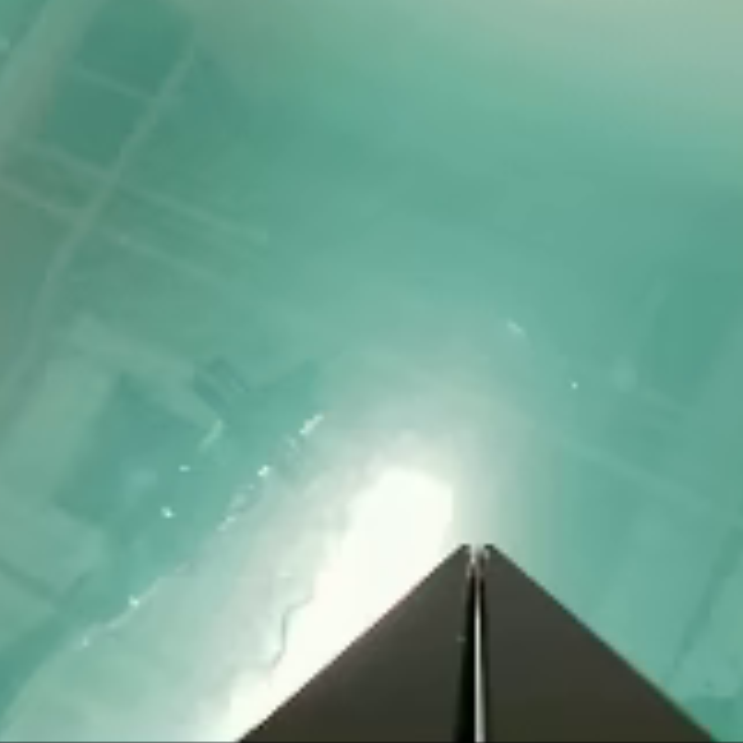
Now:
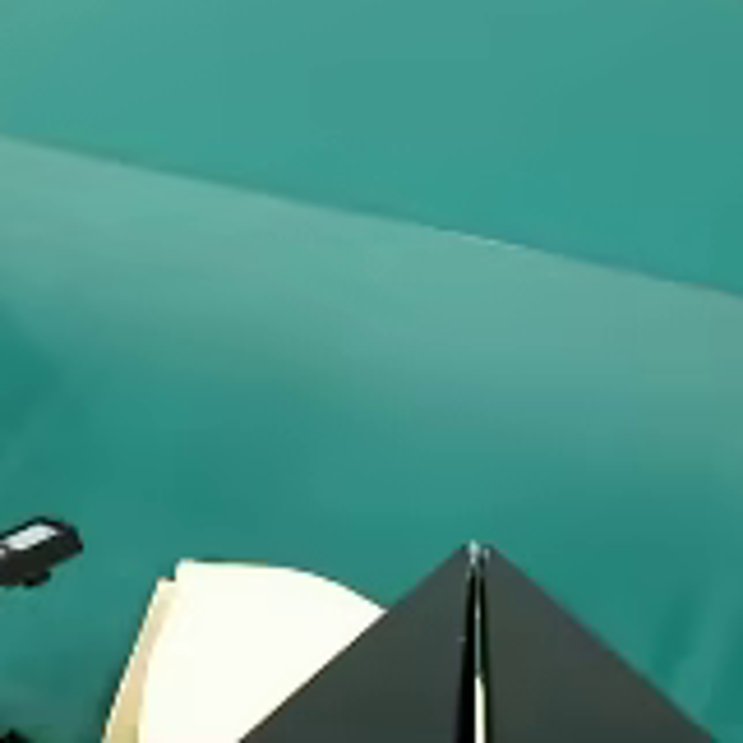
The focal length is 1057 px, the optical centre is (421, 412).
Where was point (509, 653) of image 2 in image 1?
on the gripper
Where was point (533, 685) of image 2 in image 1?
on the gripper
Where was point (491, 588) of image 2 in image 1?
on the gripper
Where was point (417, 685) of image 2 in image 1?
on the gripper
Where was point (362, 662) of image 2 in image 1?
on the gripper
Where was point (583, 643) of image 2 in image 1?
on the gripper
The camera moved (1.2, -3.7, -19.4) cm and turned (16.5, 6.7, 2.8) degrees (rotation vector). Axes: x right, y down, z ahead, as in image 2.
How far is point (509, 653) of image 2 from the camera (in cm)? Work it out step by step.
In image 1: it moves with the camera, so can't triangulate
Depth by eye ~ 13.3 cm
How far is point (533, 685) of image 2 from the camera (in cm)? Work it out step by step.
In image 1: it moves with the camera, so can't triangulate
Depth by eye ~ 12.0 cm
